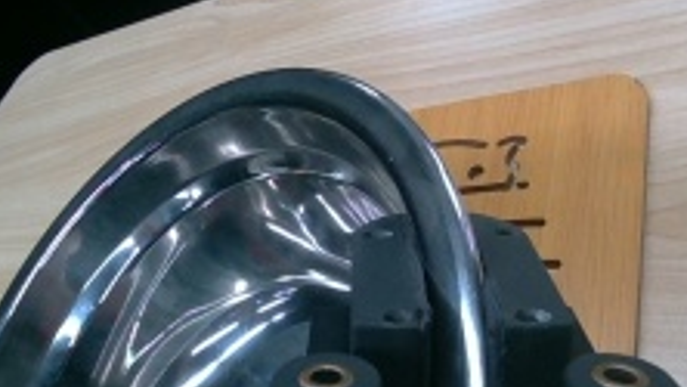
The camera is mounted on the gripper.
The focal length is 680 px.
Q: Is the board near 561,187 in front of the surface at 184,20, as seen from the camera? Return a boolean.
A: true
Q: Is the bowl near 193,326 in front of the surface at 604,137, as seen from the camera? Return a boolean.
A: true
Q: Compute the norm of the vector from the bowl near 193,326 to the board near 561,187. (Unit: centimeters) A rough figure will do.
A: 12
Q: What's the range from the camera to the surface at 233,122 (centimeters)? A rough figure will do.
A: 15
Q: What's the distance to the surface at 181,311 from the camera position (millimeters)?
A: 171
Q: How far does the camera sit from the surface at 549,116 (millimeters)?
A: 224
